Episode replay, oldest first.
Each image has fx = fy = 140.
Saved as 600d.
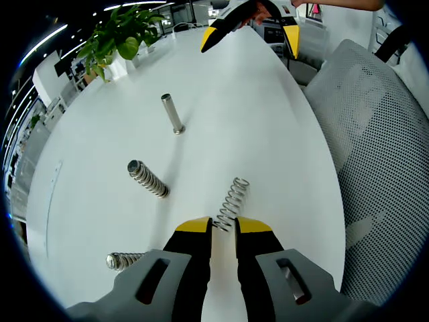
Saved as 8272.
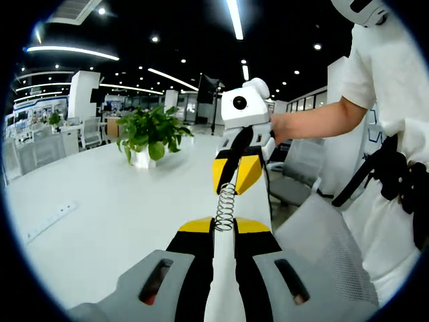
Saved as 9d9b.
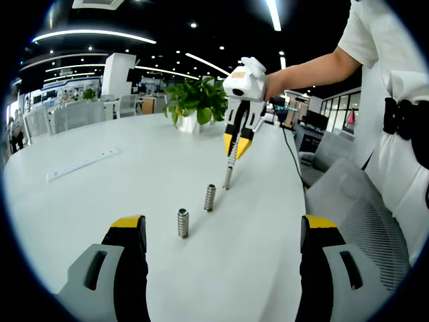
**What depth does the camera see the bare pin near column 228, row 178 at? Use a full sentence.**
The camera is separated from the bare pin near column 228, row 178 by 12.6 inches.

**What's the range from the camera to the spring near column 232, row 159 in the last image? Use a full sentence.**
The camera sees the spring near column 232, row 159 in the last image at a depth of 12.0 inches.

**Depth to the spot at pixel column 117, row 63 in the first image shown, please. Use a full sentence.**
In camera coordinates, the spot at pixel column 117, row 63 in the first image shown has a depth of 13.3 inches.

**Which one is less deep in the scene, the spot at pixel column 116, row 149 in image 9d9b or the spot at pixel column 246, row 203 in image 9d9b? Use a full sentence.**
Weighing the spot at pixel column 116, row 149 in image 9d9b against the spot at pixel column 246, row 203 in image 9d9b for camera distance, the nearer is the spot at pixel column 246, row 203 in image 9d9b.

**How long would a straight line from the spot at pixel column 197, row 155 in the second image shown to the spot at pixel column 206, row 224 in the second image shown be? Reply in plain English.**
Straight-line distance, the spot at pixel column 197, row 155 in the second image shown to the spot at pixel column 206, row 224 in the second image shown: 33.6 inches.

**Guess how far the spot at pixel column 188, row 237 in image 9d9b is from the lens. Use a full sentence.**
From the lens, the spot at pixel column 188, row 237 in image 9d9b is about 7.7 inches away.

